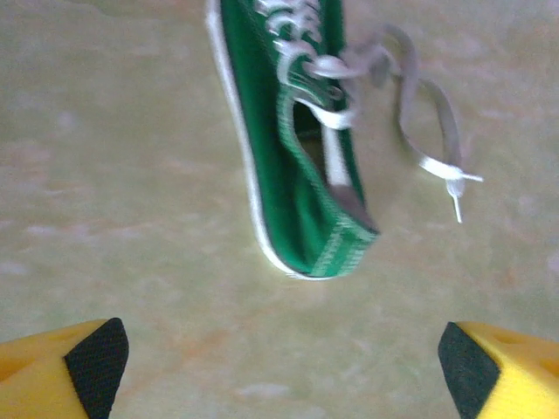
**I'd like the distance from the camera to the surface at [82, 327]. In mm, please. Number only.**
84

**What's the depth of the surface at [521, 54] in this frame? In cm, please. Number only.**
27.5

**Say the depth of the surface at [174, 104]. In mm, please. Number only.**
229

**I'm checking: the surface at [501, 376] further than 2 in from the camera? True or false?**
True.

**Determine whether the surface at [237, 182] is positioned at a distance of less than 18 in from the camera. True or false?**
True.

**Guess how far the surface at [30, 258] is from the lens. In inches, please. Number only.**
7.7

